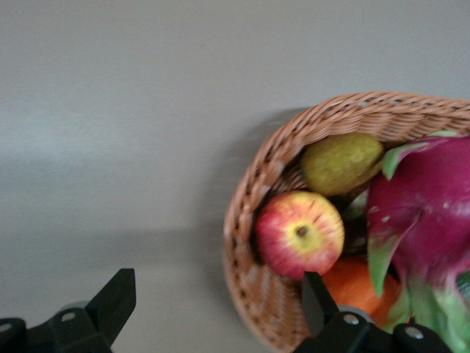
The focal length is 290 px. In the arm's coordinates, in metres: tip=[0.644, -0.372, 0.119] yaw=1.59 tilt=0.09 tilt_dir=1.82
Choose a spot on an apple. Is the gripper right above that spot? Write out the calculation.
Apple: at (299, 227)
Spot straight below the gripper: (216, 233)
Gap right in the picture ≈ 0.062 m
Gap up in the picture ≈ 0.021 m
Picture right, in the arm's axes = (cos(yaw), sin(yaw)) = (cos(1.59), sin(1.59)) = (-0.019, 1.000)
Picture up, in the arm's axes = (-sin(yaw), cos(yaw)) = (-1.000, -0.019)
Move = gap right · picture right + gap up · picture up = 0.062 · (-0.019, 1.000) + 0.021 · (-1.000, -0.019) = (-0.022, 0.062) m
Target = tip + move = (0.644, -0.372) + (-0.022, 0.062) = (0.622, -0.310) m
Distance to move = √((-0.022)² + 0.062²) = 0.066 m
Lined up (within 0.02 m)? 0.066 ≥ 0.02, so no
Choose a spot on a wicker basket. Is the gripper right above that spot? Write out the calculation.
Wicker basket: at (266, 298)
Spot straight below the gripper: (216, 233)
Gap right in the picture ≈ 0.042 m
Gap up in the picture ≈ -0.048 m
Picture right, in the arm's axes = (cos(yaw), sin(yaw)) = (cos(1.59), sin(1.59)) = (-0.019, 1.000)
Picture up, in the arm's axes = (-sin(yaw), cos(yaw)) = (-1.000, -0.019)
Move = gap right · picture right + gap up · picture up = 0.042 · (-0.019, 1.000) + (-0.048) · (-1.000, -0.019) = (0.047, 0.043) m
Target = tip + move = (0.644, -0.372) + (0.047, 0.043) = (0.691, -0.329) m
Distance to move = √(0.047² + 0.043²) = 0.064 m
Lined up (within 0.02 m)? 0.064 ≥ 0.02, so no
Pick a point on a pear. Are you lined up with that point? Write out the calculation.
Pear: at (340, 163)
Spot straight below the gripper: (216, 233)
Gap right in the picture ≈ 0.097 m
Gap up in the picture ≈ 0.069 m
Picture right, in the arm's axes = (cos(yaw), sin(yaw)) = (cos(1.59), sin(1.59)) = (-0.019, 1.000)
Picture up, in the arm's axes = (-sin(yaw), cos(yaw)) = (-1.000, -0.019)
Move = gap right · picture right + gap up · picture up = 0.097 · (-0.019, 1.000) + 0.069 · (-1.000, -0.019) = (-0.071, 0.096) m
Target = tip + move = (0.644, -0.372) + (-0.071, 0.096) = (0.573, -0.276) m
Distance to move = √((-0.071)² + 0.096²) = 0.119 m
Lined up (within 0.02 m)? 0.119 ≥ 0.02, so no
